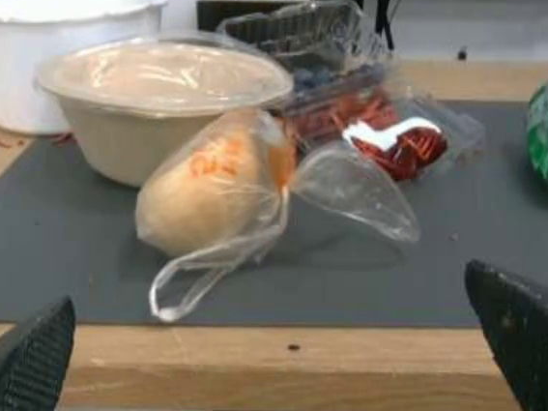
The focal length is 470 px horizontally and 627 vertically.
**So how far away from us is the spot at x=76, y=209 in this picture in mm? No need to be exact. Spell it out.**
Three hundred fifty-two millimetres

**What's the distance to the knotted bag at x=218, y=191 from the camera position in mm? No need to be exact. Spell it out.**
Two hundred sixty-nine millimetres

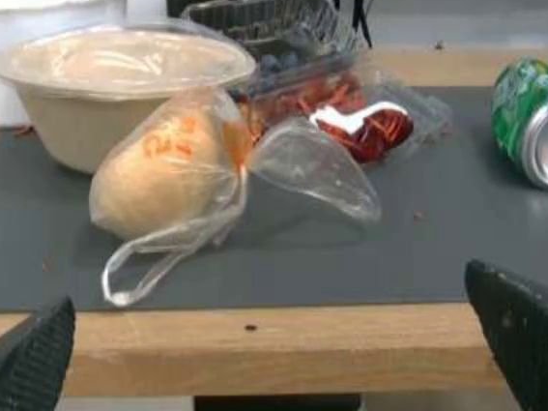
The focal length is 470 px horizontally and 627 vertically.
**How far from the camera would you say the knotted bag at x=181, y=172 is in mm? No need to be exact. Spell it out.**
Two hundred sixty-one millimetres

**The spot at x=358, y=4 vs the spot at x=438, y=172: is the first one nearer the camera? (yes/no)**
No

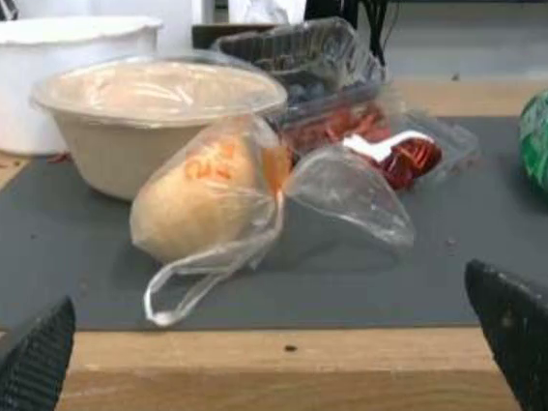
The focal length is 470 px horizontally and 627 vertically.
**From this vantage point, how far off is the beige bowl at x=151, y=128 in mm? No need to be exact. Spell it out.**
Three hundred sixteen millimetres

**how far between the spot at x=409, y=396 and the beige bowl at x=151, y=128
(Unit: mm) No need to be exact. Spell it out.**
Two hundred three millimetres

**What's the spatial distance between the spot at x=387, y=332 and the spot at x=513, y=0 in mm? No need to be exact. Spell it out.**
Two thousand eight hundred thirteen millimetres

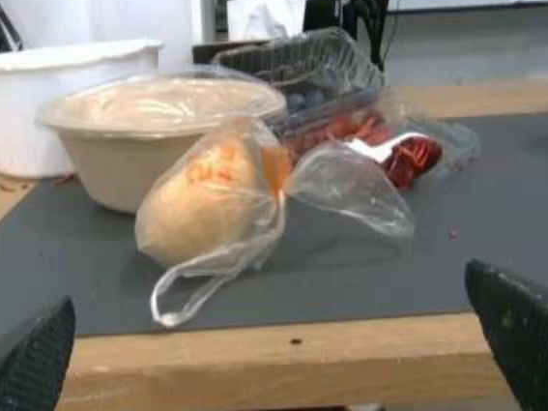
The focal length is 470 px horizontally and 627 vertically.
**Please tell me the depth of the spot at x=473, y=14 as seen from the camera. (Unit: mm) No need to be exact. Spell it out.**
Two thousand eight hundred seventy-two millimetres

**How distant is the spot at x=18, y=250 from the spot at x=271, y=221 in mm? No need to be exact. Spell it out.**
One hundred ninety-seven millimetres

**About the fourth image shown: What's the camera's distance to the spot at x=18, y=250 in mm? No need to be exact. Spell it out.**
Three hundred thirty-eight millimetres

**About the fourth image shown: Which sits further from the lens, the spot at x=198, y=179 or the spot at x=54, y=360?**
The spot at x=198, y=179

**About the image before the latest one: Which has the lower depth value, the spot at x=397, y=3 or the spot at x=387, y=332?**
The spot at x=387, y=332

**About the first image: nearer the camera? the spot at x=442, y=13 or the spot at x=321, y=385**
The spot at x=321, y=385

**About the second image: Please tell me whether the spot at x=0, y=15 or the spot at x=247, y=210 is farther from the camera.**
The spot at x=0, y=15

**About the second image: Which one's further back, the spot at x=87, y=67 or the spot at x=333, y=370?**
The spot at x=87, y=67

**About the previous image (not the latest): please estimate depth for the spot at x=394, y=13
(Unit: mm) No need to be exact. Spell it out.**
Two thousand eight hundred seven millimetres

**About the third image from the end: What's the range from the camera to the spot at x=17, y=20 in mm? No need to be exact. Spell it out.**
Four hundred eleven millimetres

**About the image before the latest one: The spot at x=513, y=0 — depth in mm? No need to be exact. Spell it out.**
Two thousand six hundred sixty-two millimetres

